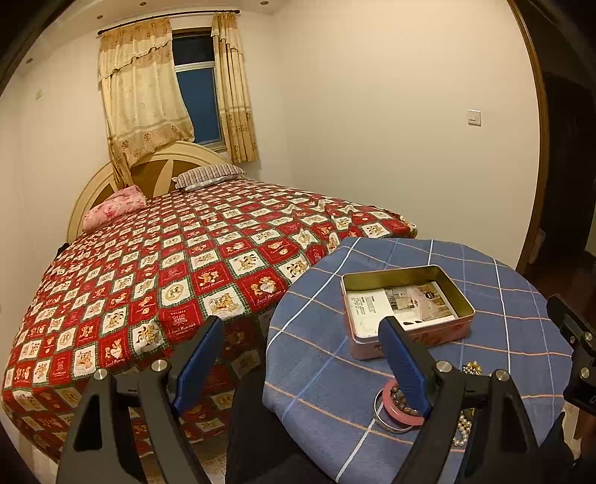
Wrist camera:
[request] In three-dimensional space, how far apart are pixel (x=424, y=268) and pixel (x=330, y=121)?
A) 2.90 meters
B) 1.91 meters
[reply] B) 1.91 meters
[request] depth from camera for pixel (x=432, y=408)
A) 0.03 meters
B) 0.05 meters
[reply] B) 0.05 meters
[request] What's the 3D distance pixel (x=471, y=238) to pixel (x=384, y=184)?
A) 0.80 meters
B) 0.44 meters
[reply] A) 0.80 meters
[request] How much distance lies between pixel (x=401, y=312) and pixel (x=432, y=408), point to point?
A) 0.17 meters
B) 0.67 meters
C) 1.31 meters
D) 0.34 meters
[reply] D) 0.34 meters
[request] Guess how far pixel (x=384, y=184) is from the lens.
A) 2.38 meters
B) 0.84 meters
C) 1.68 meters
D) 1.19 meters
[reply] C) 1.68 meters
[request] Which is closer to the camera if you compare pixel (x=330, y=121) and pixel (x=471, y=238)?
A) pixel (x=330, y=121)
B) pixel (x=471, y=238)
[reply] B) pixel (x=471, y=238)
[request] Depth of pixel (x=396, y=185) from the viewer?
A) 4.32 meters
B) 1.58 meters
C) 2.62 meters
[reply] B) 1.58 meters
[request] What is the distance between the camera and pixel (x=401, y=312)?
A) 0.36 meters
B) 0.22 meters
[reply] A) 0.36 meters
